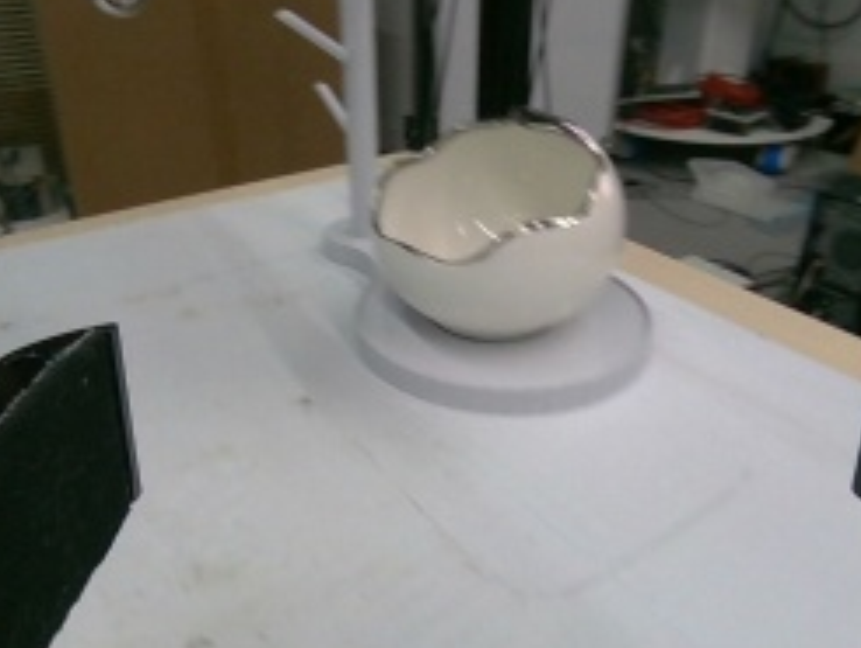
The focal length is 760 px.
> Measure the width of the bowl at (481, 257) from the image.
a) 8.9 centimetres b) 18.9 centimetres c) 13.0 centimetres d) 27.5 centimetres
c) 13.0 centimetres
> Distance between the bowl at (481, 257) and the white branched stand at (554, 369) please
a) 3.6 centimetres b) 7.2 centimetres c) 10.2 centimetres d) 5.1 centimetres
b) 7.2 centimetres
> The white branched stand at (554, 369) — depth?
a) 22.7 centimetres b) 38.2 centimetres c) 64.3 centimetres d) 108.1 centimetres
b) 38.2 centimetres
